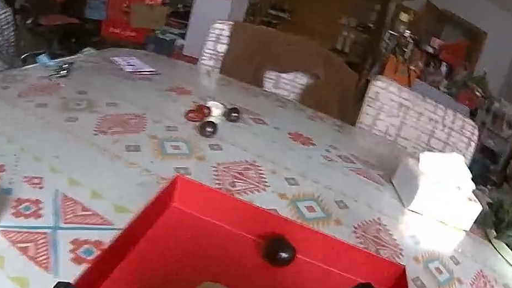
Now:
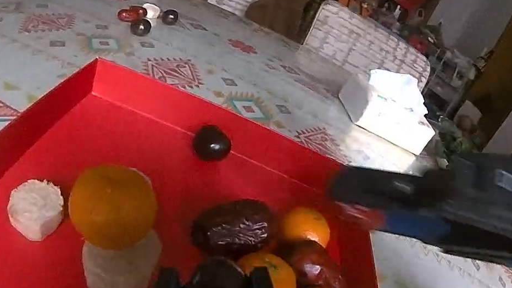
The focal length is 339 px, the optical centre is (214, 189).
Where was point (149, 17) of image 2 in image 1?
[214, 116]
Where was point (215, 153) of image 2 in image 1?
[283, 260]
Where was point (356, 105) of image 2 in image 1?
[408, 190]
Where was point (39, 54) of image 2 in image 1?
[118, 159]
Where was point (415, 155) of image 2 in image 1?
[465, 231]
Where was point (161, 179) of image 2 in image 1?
[238, 286]
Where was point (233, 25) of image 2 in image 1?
[290, 115]
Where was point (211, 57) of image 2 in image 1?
[274, 156]
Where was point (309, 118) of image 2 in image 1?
[365, 210]
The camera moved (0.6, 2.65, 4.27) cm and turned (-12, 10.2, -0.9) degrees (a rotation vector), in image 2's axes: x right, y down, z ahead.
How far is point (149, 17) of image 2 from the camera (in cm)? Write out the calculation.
Match in image 1: (214, 116)
Lens distortion: too large to triangulate
Depth ≈ 45.3 cm
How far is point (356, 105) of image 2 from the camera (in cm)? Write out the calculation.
Match in image 1: (408, 190)
Lens distortion: too large to triangulate
Depth ≈ 43.5 cm
